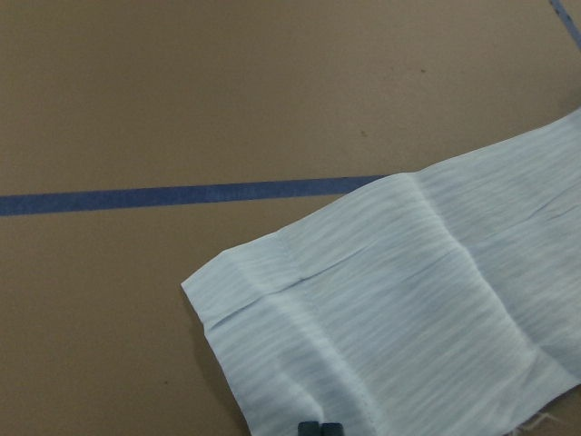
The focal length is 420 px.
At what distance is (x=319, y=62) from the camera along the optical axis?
25.4 cm

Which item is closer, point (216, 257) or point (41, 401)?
point (41, 401)

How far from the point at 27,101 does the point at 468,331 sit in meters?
0.24

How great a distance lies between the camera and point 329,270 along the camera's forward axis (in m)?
0.19

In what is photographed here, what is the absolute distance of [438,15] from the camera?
0.30 metres

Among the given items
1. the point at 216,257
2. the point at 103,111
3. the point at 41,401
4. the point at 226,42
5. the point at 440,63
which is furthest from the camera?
the point at 440,63

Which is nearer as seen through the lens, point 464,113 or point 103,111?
point 103,111

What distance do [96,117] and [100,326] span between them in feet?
0.34

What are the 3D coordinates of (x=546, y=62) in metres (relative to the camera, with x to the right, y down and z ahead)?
(0.179, -0.111, 0.294)

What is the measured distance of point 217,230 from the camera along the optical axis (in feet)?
0.64

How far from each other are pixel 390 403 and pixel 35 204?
0.17 m

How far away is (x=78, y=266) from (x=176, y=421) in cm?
7.5

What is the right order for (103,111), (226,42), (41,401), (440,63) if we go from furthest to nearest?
(440,63) > (226,42) > (103,111) > (41,401)

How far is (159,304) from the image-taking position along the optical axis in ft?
0.57

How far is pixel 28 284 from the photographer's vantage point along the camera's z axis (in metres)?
0.17

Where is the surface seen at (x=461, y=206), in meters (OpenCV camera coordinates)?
(0.090, -0.007, 0.223)

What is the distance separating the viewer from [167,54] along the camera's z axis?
23.6cm

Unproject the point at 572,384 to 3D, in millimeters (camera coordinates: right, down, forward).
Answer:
(127, 74, 189)

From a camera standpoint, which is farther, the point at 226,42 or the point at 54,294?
the point at 226,42

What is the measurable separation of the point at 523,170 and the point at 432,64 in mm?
88

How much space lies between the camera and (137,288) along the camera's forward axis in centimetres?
17.6

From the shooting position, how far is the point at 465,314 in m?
0.20

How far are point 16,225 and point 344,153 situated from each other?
0.518ft
